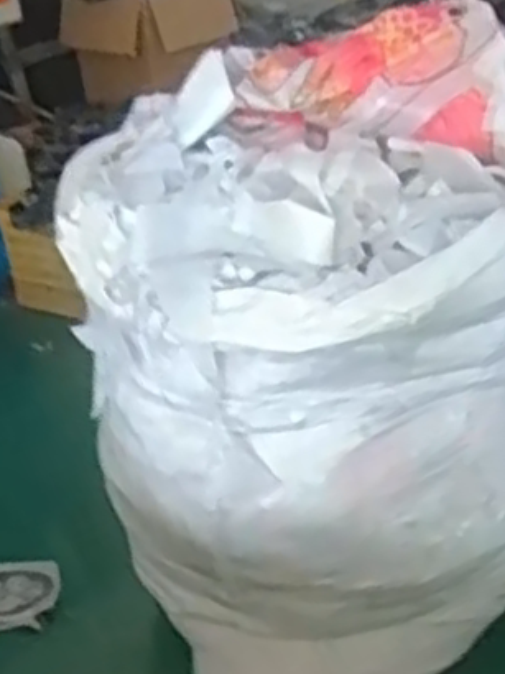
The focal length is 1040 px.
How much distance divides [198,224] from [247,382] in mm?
224

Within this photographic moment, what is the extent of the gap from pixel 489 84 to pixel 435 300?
424mm

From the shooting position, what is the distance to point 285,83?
163.1cm

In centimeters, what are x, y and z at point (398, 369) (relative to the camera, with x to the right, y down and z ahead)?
(20.0, 4.4, 143.1)

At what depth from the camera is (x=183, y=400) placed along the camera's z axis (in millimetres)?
1460

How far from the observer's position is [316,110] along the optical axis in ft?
5.38

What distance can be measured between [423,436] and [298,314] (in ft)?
0.94

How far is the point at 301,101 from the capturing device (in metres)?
1.64

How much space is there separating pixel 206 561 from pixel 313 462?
0.892 ft

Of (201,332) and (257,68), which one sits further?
(257,68)

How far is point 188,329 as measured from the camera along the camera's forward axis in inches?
55.03

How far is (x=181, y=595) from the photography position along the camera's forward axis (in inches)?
70.06

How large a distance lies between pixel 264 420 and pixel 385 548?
0.27 metres

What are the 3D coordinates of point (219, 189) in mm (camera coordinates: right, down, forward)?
(-43, -194, 1481)

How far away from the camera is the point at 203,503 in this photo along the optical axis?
149.1cm

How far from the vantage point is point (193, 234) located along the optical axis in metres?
1.46

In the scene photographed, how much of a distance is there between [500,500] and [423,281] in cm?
48.1

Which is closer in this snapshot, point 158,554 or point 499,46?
point 499,46

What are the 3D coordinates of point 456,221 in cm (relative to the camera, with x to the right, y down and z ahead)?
(26.0, -14.4, 136.3)

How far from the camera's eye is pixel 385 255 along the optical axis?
1.36m

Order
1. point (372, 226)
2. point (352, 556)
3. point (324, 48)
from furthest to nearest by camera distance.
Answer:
point (324, 48) → point (352, 556) → point (372, 226)

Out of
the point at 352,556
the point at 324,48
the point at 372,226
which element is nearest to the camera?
the point at 372,226

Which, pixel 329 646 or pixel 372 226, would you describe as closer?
pixel 372 226
